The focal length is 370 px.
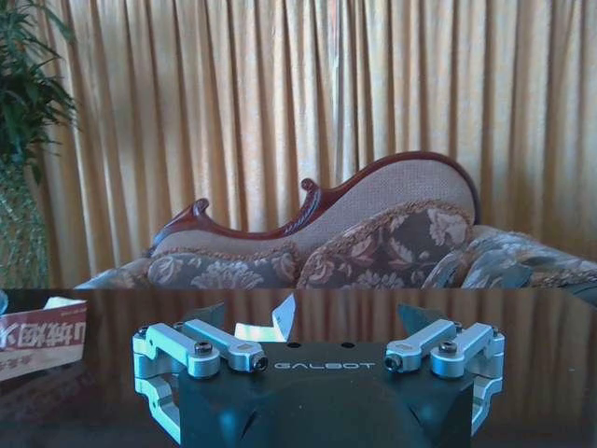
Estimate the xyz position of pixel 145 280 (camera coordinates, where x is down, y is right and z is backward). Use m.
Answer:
(0.245, -0.673, -1.651)

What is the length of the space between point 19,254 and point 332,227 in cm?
162.9

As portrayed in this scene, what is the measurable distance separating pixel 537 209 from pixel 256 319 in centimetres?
225.4

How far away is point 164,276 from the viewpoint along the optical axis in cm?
162.6

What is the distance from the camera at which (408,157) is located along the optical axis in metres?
1.74

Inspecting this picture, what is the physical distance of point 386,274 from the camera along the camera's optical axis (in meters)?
1.50

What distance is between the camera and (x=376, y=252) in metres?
1.52

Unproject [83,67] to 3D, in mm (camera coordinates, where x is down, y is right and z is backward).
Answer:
(-1050, -1394, -2392)

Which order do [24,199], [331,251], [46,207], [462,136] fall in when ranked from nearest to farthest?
[331,251] < [24,199] < [462,136] < [46,207]

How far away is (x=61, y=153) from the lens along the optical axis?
8.158ft

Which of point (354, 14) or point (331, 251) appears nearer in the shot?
point (331, 251)

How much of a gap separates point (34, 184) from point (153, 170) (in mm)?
675

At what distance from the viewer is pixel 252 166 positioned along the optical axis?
234.8 centimetres

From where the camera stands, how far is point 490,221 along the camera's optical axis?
2.24 meters

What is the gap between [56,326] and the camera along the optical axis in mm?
432

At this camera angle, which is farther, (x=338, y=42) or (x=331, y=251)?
(x=338, y=42)

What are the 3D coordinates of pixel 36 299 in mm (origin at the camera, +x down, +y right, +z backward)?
(135, -477, -670)

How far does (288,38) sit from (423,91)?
883 mm

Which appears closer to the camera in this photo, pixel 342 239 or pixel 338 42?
pixel 342 239

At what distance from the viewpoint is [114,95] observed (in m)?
2.40

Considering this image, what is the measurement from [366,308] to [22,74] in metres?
2.09

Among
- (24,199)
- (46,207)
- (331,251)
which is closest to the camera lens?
(331,251)

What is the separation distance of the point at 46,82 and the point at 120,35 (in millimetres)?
682
